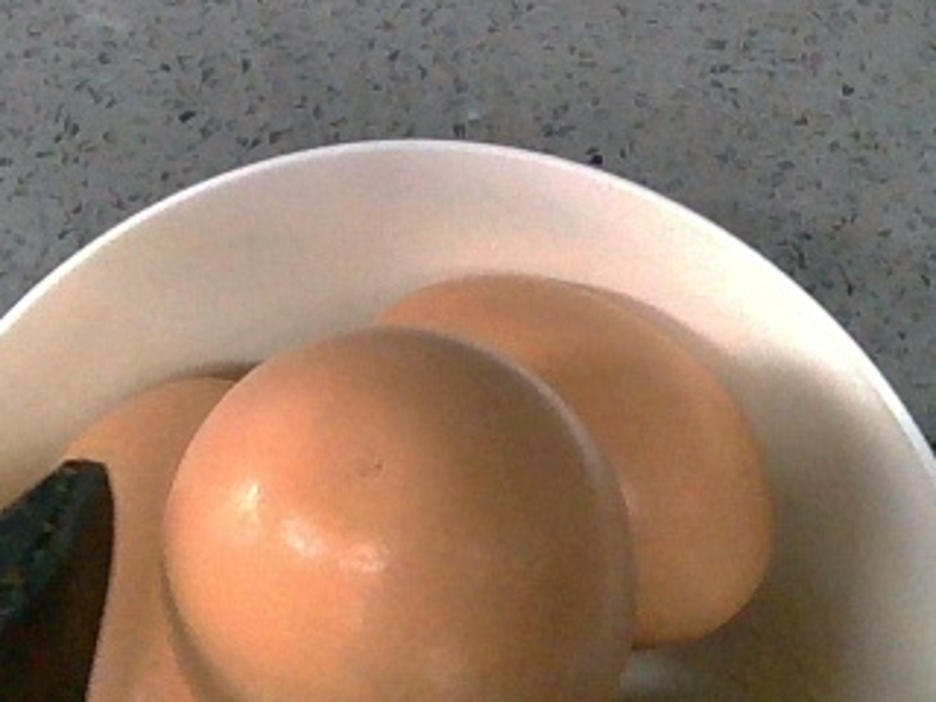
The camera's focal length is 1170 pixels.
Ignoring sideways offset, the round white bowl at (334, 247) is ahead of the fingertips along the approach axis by 5 cm.
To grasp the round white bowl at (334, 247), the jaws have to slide left.
